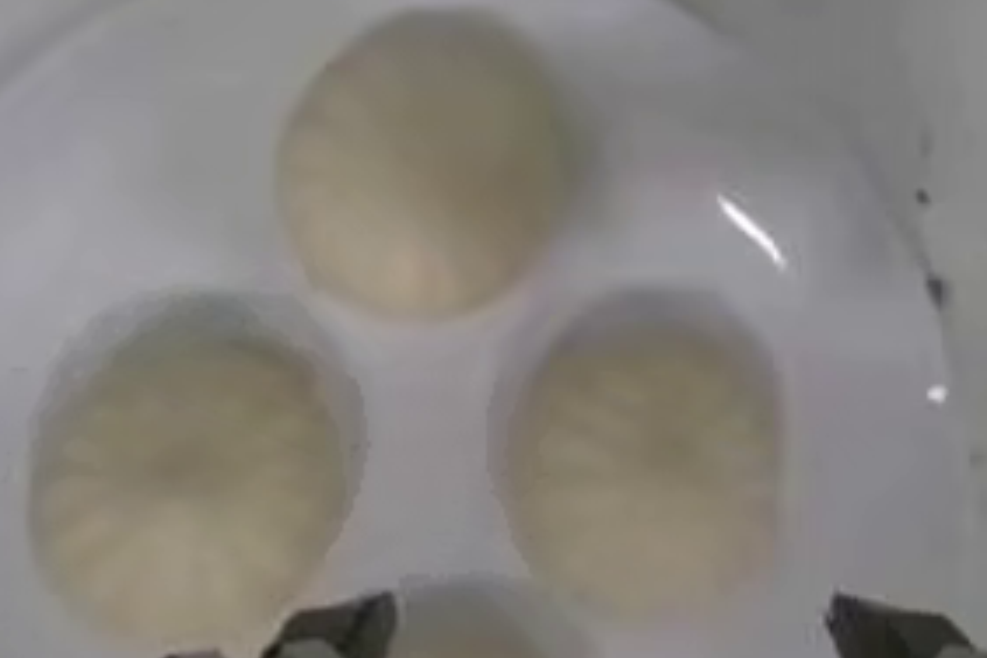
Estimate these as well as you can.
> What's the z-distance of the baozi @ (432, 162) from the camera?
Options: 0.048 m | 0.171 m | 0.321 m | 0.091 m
0.321 m
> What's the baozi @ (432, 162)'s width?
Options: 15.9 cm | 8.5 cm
8.5 cm
